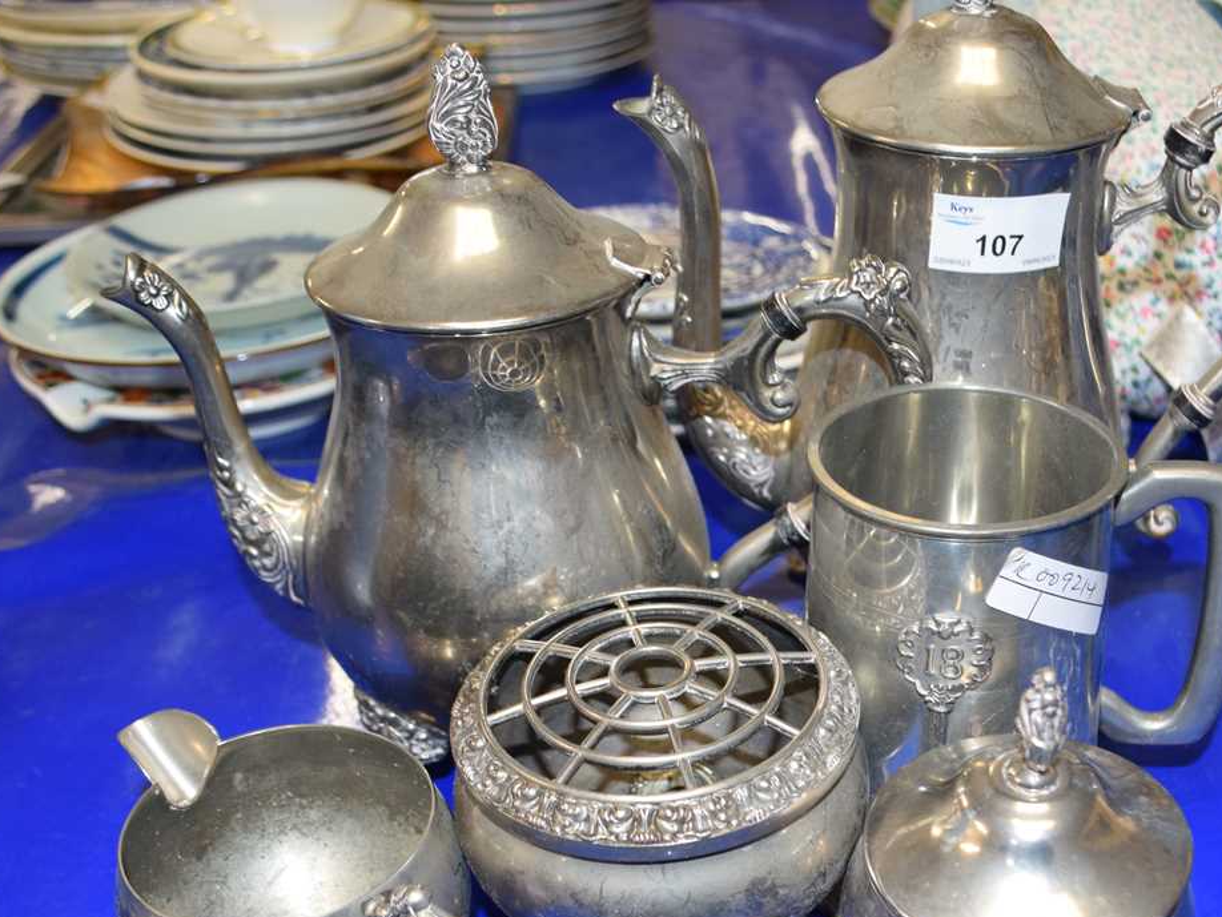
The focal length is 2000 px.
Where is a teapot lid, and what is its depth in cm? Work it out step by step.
Location: (475, 238)
Edges: (320, 254), (667, 254)
Size in the image = 667 − 320 = 347 px
Physical size ≈ 10.4 cm
Depth = focal length × physical size / size in the image = 2000 × 10.4 / 347 = 59.9 cm
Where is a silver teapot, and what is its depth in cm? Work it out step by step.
Location: (486, 418)
Edges: (264, 579), (875, 262)
Size in the image = √((875 − 264)² + (579 − 262)²) = 688 px
Physical size ≈ 21.3 cm
Depth = focal length × physical size / size in the image = 2000 × 21.3 / 688 = 61.9 cm
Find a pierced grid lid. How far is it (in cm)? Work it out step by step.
Location: (658, 723)
Edges: (454, 743), (857, 707)
Size in the image = √((857 − 454)² + (743 − 707)²) = 405 px
Physical size ≈ 11.6 cm
Depth = focal length × physical size / size in the image = 2000 × 11.6 / 405 = 57.3 cm
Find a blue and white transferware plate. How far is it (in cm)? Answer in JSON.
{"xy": [128, 346], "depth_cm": 86.3}
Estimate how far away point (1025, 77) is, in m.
0.642
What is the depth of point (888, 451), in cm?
65.7
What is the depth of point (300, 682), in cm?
77.1
